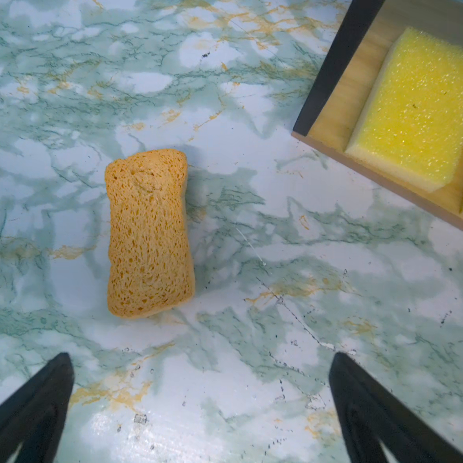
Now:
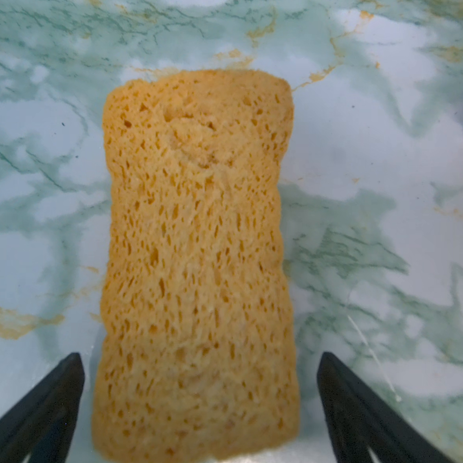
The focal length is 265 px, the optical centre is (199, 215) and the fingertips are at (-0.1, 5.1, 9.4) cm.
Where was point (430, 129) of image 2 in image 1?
[272, 134]
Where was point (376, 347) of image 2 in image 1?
[251, 241]
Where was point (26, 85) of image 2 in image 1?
[69, 140]
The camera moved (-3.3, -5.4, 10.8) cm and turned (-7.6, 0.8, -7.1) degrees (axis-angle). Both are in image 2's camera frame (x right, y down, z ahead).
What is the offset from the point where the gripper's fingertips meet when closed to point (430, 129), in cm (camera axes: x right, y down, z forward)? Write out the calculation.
In image 1: (272, 134)
Lens distortion: small
Without the rotation = (272, 134) rotated by (7.6, -0.8, 7.1) degrees = (284, 104)
Disparity in x = 284 - 430 = -146 px
Pixels from centre = 284 - 199 = 85 px
Depth = (focal length · move right - pixels from centre · move ahead) / disparity = (265 · (-3.3) - 85 · 10.8) / (-146) = (-874.5 - 918) / (-146) = -1792.5 / (-146) = 12.3 cm
Right of the camera ≈ 10.7 cm
Down from the camera ≈ -3.7 cm
Offset = (right, down, depth) - fingertips = (10.7, -3.7, 12.3) - (-0.1, 5.1, 9.4) = (10.8, -8.8, 2.9) cm
Between the fingers? no
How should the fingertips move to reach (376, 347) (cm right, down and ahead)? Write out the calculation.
In image 1: (251, 241)
Lens distortion: small
Without the rotation = (251, 241) rotated by (7.6, -0.8, 7.1) degrees = (245, 212)
Disparity in y = 212 - 347 = -135 px
Pixels from centre = 212 - 215 = -3 px
Depth = (focal length · move down - pixels from centre · move ahead) / disparity = (265 · (-5.4) - (-3) · 10.8) / (-135) = (-1431 - (-32.4)) / (-135) = -1398.6 / (-135) = 10.4 cm
Right of the camera ≈ 6.9 cm
Down from the camera ≈ 4.9 cm
Offset = (right, down, depth) - fingertips = (6.9, 4.9, 10.4) - (-0.1, 5.1, 9.4) = (7.0, -0.2, 1.0) cm
Between the fingers? no
